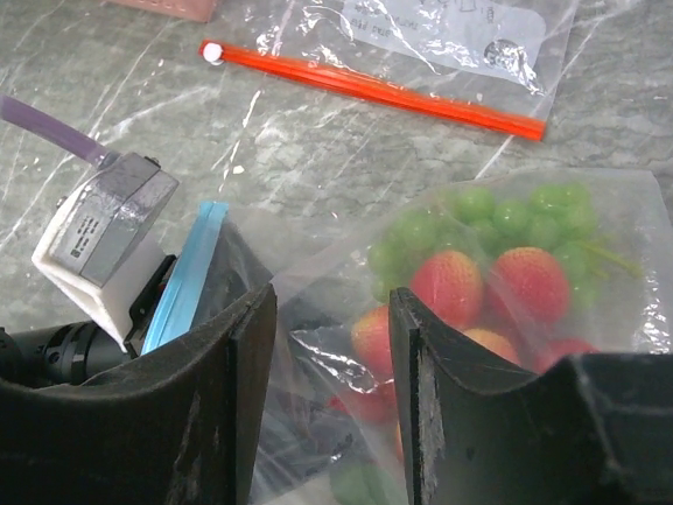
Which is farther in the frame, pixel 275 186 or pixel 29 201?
pixel 29 201

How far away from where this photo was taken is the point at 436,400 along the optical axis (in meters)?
0.085

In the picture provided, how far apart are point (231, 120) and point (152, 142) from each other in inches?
2.86

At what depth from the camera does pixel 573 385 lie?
1.48 inches

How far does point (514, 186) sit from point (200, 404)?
0.246m

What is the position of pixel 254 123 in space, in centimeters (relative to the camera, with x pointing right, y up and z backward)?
(-6.1, 9.7, -34.4)

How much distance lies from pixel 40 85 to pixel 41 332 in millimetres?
289

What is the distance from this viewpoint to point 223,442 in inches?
3.71

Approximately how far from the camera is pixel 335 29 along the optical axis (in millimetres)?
334

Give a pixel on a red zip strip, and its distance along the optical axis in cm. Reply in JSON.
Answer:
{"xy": [370, 89], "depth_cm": 31.1}

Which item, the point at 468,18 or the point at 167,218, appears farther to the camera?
the point at 167,218

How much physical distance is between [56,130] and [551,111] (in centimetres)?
26.9

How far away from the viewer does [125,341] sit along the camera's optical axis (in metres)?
0.192

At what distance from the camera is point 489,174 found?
11.19 inches

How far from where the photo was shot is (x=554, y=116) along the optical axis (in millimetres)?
277

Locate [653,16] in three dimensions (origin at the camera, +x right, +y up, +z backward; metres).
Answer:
(0.194, 0.144, -0.268)

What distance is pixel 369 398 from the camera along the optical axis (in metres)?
0.272

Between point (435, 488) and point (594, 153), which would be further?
point (594, 153)
